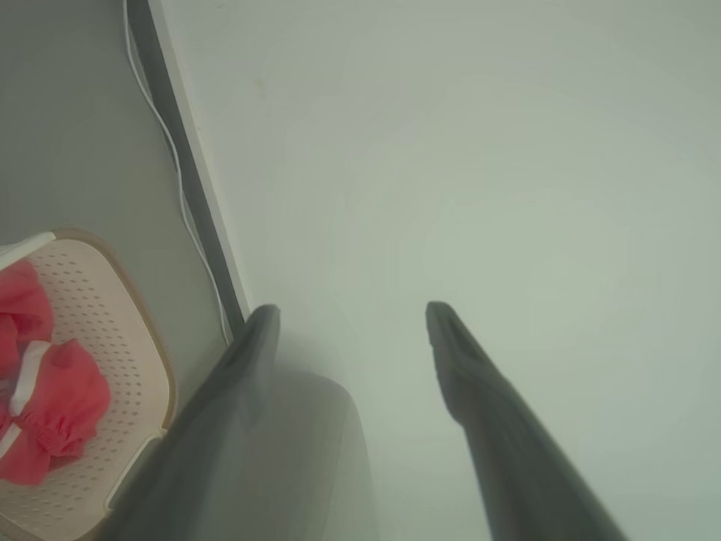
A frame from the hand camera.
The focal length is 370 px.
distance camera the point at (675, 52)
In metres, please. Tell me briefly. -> The distance from the camera to the point at (675, 52) is 0.538 metres.
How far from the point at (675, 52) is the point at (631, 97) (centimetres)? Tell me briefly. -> The Euclidean distance from the point at (631, 97) to the point at (675, 52) measures 7.9 centimetres.
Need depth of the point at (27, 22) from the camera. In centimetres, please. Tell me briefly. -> The distance between the lens and the point at (27, 22) is 45.8 centimetres.
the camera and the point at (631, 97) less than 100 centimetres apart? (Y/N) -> Y
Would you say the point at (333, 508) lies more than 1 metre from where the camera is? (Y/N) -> N
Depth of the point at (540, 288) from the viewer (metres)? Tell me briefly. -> The distance between the lens and the point at (540, 288) is 0.749 metres.
